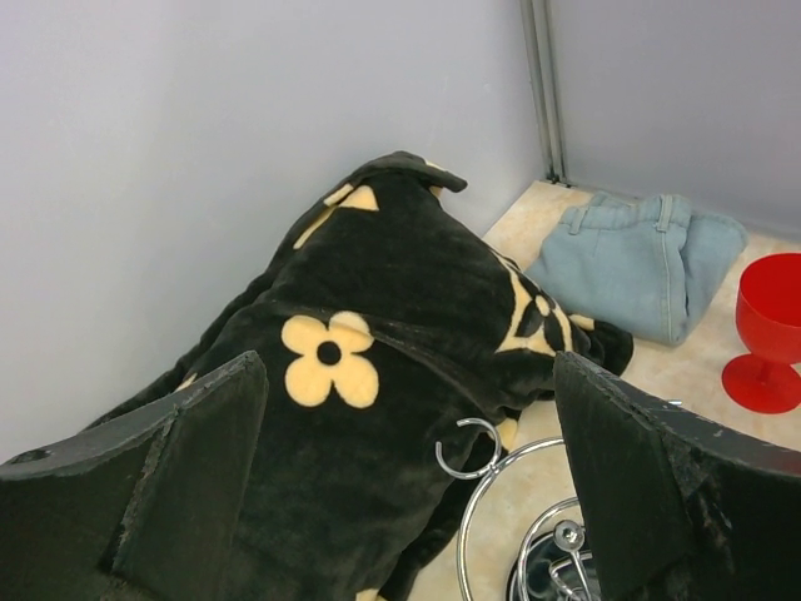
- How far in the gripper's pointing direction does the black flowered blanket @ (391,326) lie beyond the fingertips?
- 8in.
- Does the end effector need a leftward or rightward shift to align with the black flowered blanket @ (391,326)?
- Left.
